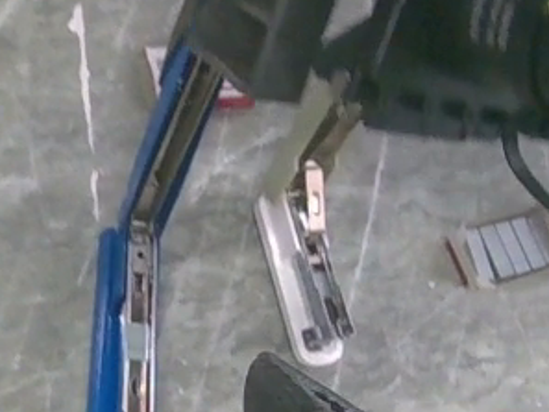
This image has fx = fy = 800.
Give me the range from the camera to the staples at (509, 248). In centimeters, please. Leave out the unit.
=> 55.9
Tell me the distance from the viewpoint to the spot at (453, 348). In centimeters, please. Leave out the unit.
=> 51.7
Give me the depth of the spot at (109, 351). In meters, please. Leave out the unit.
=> 0.402
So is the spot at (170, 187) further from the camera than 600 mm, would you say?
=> No.
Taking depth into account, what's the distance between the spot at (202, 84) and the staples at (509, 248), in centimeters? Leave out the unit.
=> 27.2
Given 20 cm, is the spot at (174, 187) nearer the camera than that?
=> No.
